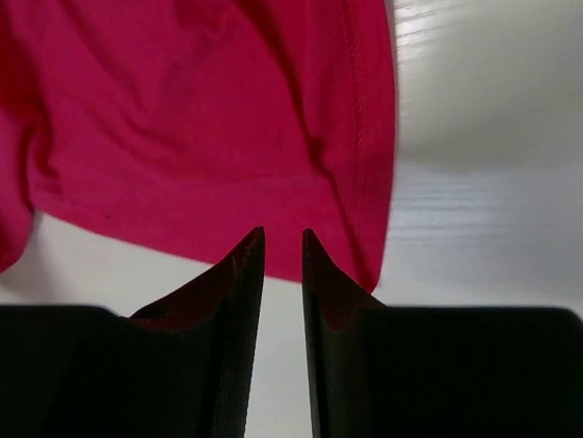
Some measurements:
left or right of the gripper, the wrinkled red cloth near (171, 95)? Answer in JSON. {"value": "left"}
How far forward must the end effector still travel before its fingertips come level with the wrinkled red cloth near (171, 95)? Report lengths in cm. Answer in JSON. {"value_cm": 7.7}
